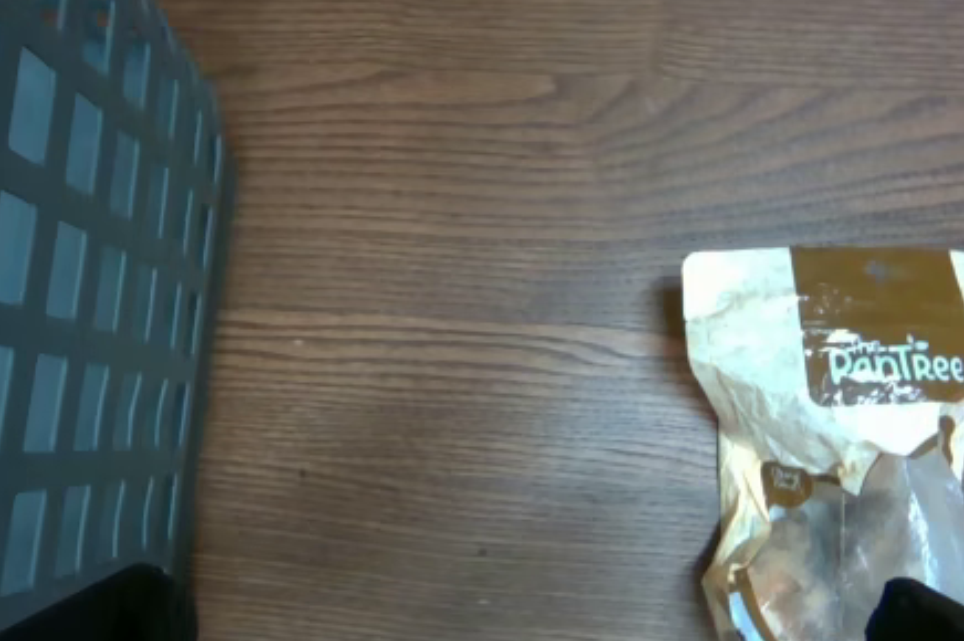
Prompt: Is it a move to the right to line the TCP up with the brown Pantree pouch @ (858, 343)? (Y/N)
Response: Y.

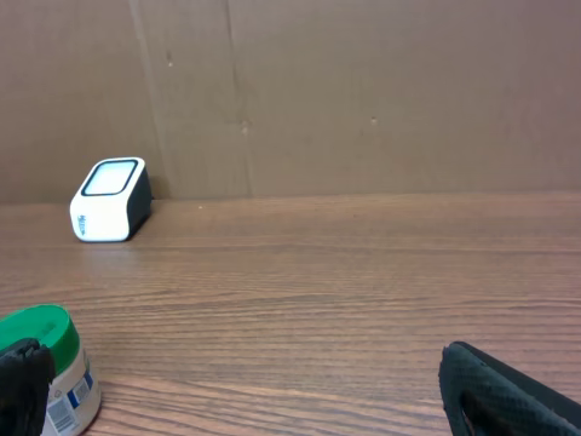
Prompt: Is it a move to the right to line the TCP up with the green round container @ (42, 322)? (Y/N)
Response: N.

